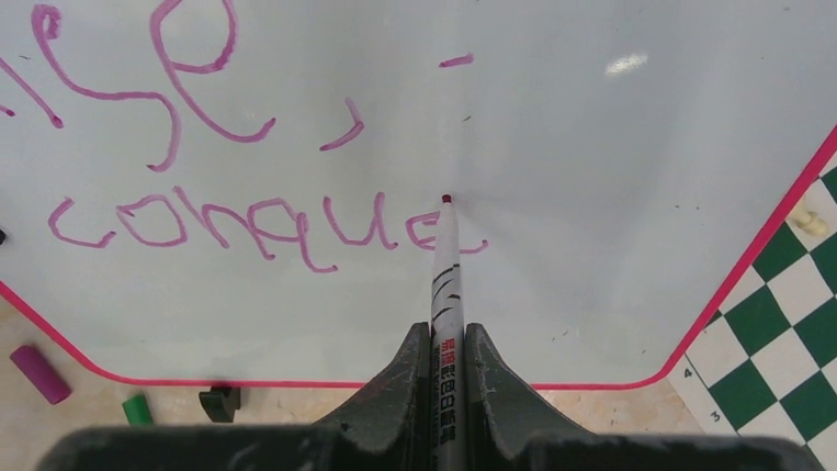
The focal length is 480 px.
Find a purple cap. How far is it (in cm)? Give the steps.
Location: (27, 357)
Edges: (18, 348), (64, 399)
Size in the image = √((64 - 18)² + (399 - 348)²) = 69 px
Actual size ≈ 4.3 cm
Distance from the camera = focal length · actual size / size in the image = 480 · 4.3 / 69 = 29.9 cm
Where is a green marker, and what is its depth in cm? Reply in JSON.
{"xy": [134, 405], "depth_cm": 30.8}
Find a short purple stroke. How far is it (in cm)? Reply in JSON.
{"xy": [357, 129], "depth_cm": 15.8}
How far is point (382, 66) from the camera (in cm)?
14.1
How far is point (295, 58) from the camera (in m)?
0.140
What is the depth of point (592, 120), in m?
0.155
